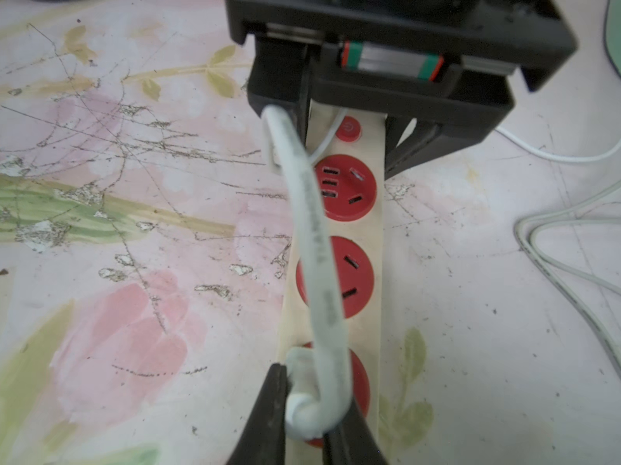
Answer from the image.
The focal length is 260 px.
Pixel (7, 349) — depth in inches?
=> 5.1 inches
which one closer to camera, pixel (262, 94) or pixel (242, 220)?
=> pixel (262, 94)
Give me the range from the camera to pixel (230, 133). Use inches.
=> 7.2 inches
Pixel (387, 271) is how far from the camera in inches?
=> 6.3 inches
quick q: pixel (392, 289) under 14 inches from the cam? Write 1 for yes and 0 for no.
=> 1
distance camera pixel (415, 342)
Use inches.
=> 5.9 inches
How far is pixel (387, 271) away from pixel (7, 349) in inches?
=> 8.2 inches
